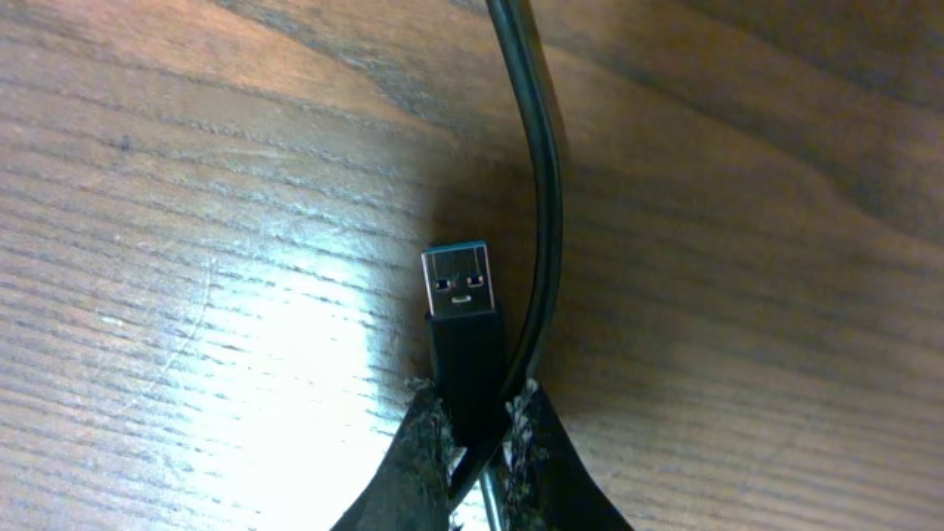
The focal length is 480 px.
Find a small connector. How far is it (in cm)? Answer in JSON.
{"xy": [460, 295], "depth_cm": 8.9}
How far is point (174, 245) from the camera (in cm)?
9.5
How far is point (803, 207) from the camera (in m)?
0.090
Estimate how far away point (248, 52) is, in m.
0.087
